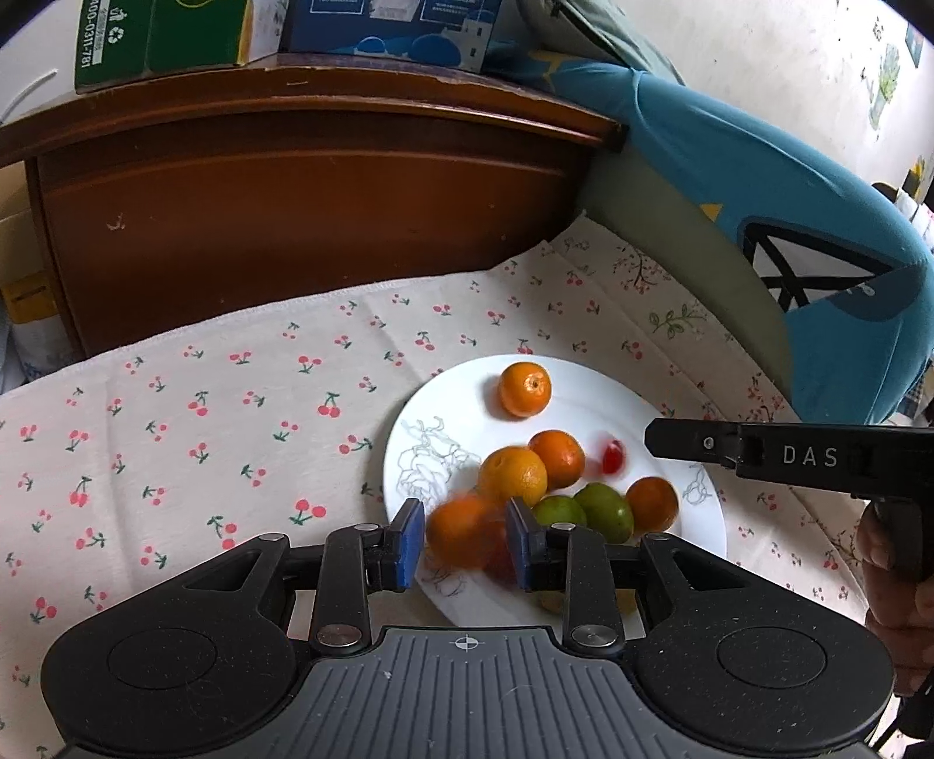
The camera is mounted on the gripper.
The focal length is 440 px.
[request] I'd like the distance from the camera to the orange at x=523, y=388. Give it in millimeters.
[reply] 252 mm
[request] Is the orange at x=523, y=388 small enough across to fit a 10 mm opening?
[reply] nope
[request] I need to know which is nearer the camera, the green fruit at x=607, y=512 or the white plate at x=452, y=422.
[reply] the green fruit
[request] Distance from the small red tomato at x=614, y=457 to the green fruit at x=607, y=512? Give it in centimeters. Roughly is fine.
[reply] 6 cm
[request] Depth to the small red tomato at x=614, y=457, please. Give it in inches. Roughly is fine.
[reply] 10 in
